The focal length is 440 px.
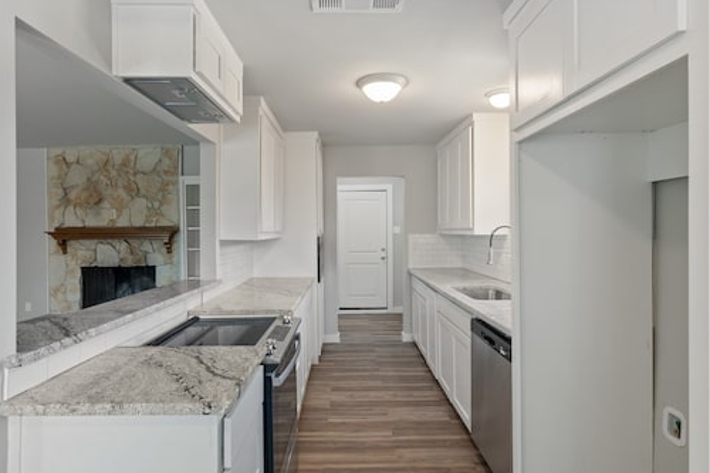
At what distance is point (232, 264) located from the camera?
362 cm

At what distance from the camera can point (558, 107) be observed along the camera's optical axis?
1.63 m

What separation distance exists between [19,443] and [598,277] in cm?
218

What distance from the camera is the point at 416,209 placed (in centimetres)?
529

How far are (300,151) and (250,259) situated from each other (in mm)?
1182

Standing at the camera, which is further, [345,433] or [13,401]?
[345,433]

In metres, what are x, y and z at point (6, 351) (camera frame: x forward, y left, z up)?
(1.19, 0.96, -0.32)

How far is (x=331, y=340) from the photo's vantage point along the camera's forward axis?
17.4 ft

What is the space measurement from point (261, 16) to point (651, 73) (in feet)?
5.28

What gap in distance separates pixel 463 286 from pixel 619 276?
180 centimetres

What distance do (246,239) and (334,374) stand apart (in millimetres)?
1682

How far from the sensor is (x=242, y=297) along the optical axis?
3149 millimetres

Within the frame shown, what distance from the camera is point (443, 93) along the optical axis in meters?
3.26

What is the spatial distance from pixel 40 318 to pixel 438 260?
13.8ft

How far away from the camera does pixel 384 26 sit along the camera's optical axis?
2.16m

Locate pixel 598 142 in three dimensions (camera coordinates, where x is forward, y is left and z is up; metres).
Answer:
(1.98, -1.07, 0.41)

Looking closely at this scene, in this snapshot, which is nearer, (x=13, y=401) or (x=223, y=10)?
(x=13, y=401)

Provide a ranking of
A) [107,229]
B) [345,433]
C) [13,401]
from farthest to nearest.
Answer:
1. [107,229]
2. [345,433]
3. [13,401]

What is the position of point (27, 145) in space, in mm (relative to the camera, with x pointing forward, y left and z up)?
(5504, 4135, 1146)

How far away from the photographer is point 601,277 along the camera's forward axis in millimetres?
1990

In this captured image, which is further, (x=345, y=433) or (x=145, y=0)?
(x=345, y=433)

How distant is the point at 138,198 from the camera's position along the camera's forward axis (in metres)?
5.80

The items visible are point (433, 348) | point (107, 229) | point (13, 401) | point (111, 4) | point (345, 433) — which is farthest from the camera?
point (107, 229)
